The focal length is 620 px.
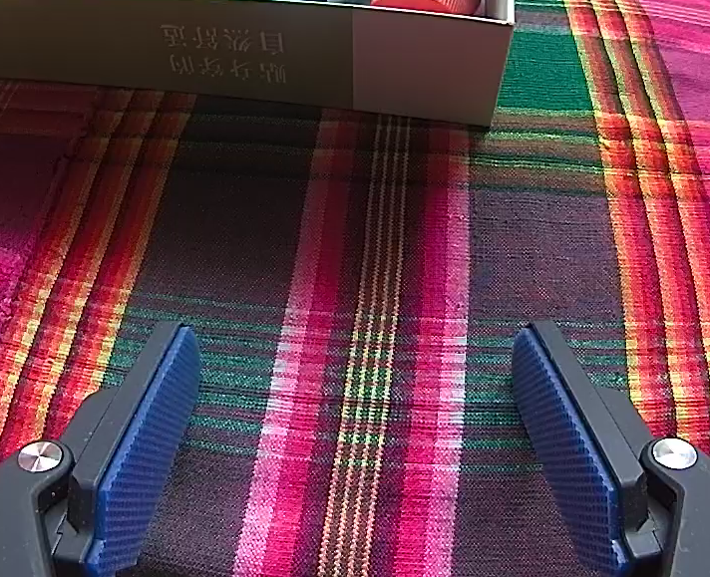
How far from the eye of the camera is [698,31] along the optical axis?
180 mm

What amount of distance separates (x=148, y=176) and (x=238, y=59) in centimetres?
3.9

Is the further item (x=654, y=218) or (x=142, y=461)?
(x=654, y=218)

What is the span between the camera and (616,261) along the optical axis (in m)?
0.14

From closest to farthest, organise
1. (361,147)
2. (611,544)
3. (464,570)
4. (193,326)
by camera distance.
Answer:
(611,544), (464,570), (193,326), (361,147)

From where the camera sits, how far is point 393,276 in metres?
0.14

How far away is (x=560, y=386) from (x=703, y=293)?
6.3cm

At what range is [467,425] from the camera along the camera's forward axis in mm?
121

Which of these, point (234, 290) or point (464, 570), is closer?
point (464, 570)

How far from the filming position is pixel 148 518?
8.7 centimetres

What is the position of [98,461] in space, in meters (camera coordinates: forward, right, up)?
(0.077, -0.034, -0.025)

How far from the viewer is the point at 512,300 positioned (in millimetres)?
134

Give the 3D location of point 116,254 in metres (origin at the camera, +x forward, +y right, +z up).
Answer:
(0.140, -0.057, 0.007)

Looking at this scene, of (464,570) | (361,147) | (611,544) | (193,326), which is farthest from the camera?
(361,147)

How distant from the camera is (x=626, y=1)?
186mm

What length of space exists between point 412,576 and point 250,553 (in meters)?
0.03

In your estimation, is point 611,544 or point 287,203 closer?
point 611,544

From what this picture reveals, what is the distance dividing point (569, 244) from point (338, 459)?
73 millimetres

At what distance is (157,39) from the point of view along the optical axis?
0.475 feet

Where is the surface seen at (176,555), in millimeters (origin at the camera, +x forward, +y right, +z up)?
(108, -34, -53)

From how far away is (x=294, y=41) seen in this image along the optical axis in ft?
0.46

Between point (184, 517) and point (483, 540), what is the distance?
57mm

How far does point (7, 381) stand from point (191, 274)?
0.05 m
